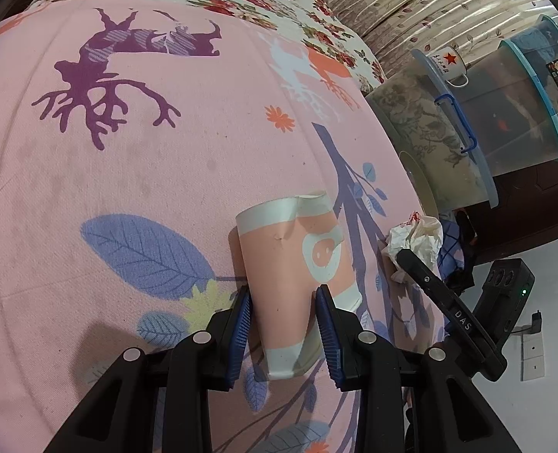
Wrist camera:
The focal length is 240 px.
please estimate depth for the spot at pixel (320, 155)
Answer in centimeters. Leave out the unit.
22.9
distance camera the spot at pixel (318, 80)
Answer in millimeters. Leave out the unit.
326
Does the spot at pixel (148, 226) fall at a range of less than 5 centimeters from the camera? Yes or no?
No
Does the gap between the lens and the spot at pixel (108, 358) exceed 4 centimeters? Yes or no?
Yes
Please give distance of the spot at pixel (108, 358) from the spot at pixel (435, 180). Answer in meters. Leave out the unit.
0.698
